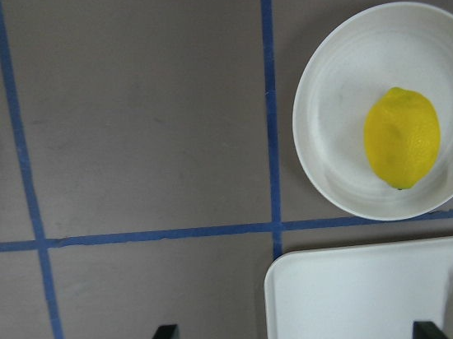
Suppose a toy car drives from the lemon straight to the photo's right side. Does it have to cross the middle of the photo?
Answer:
no
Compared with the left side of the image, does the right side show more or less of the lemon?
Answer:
more
